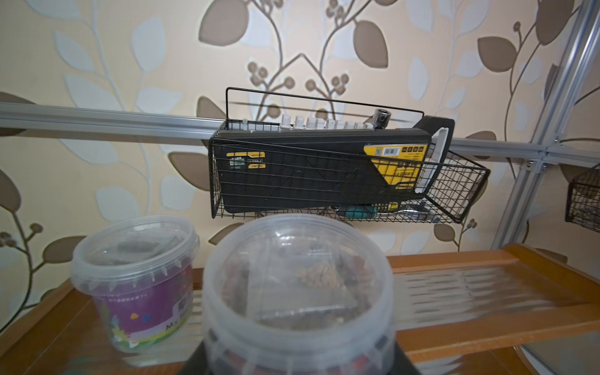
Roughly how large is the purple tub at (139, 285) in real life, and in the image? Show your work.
Actual size ~ 8.6 cm
Opposite edges: (118, 223), (171, 334)
Apparent size = sqrt((171 - 118)**2 + (334 - 223)**2) = 123 px
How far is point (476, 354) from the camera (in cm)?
29.9
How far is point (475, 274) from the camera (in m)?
0.240
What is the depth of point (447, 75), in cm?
42.7
